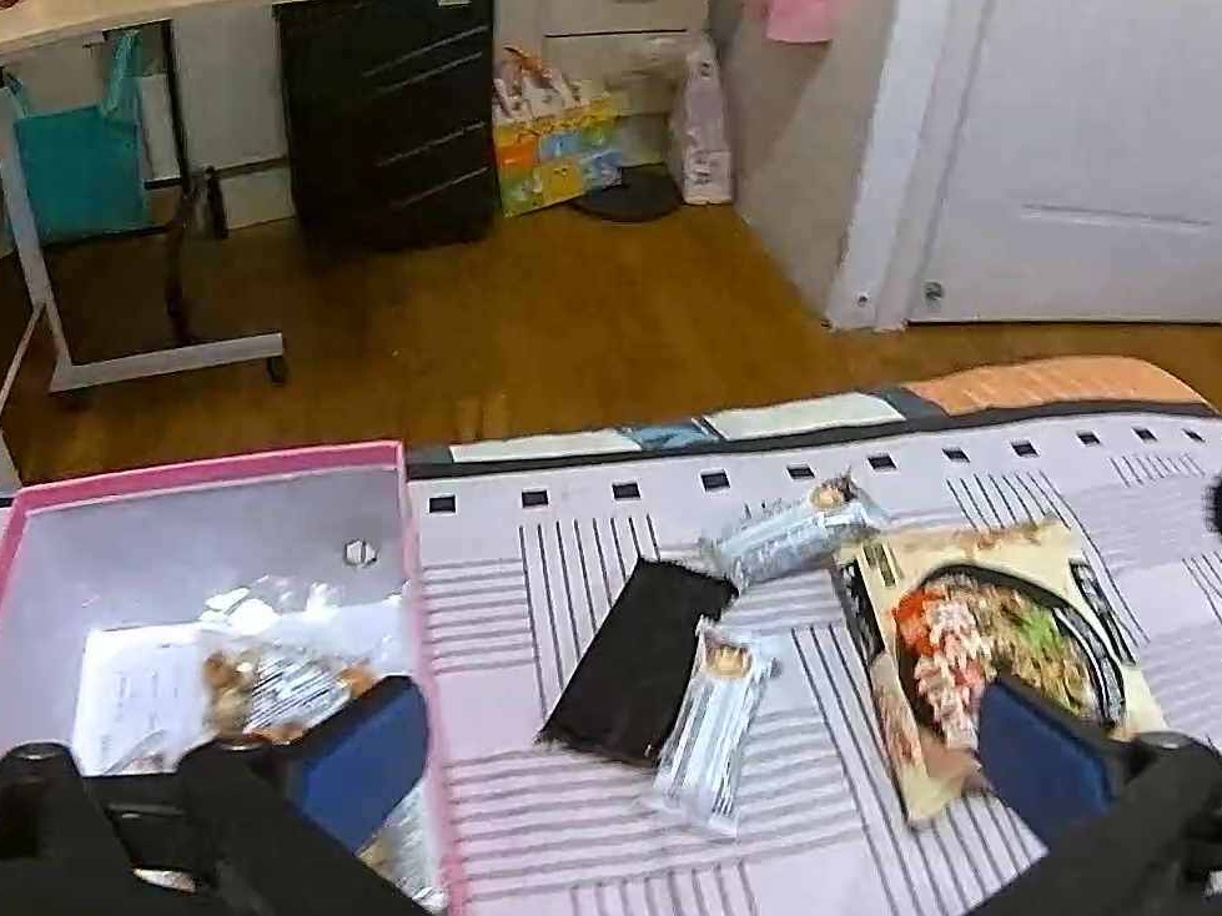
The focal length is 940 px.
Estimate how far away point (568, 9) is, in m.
1.624
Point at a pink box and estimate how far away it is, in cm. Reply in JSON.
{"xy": [130, 547], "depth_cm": 41.4}
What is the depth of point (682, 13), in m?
1.715
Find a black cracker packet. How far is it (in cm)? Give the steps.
Position in the image: (622, 699)
Edges: (591, 640), (686, 684)
Apparent size = sqrt((686 - 591)^2 + (684 - 640)^2) = 105 px
True size ≈ 5.3 cm
Depth = focal length * true size / apparent size = 940 * 5.3 / 105 = 47.4 cm
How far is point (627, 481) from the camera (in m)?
0.579
